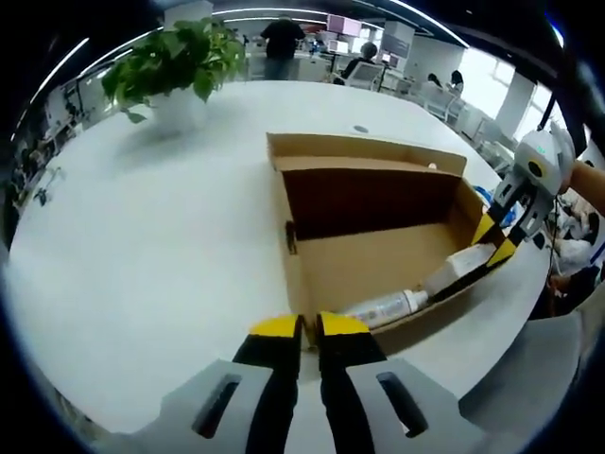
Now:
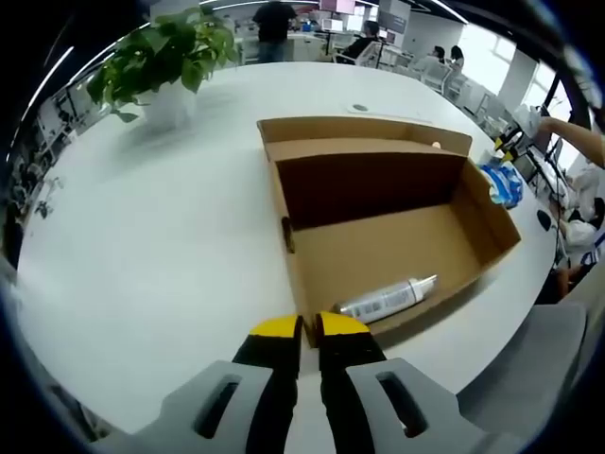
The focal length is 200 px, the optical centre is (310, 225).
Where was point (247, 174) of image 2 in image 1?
[251, 184]
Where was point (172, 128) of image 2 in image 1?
[179, 133]
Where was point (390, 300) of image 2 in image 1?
[386, 310]
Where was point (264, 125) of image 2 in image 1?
[271, 137]
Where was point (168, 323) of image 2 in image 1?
[161, 322]
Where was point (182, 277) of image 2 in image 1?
[180, 277]
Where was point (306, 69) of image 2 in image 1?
[312, 89]
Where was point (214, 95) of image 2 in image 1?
[221, 106]
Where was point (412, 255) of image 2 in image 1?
[408, 269]
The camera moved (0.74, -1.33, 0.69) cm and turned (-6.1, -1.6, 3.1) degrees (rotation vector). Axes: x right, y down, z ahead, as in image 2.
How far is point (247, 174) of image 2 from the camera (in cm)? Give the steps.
Same point in image 1: (251, 184)
Lens distortion: small
Without the rotation = (251, 184) rotated by (6.1, 1.6, -3.1) degrees = (253, 165)
Shift in y = 165 - 174 = -9 px, too small to triangulate
Depth: about 28.1 cm
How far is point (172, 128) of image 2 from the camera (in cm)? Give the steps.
Same point in image 1: (179, 133)
Lens distortion: too large to triangulate
Depth: about 35.9 cm
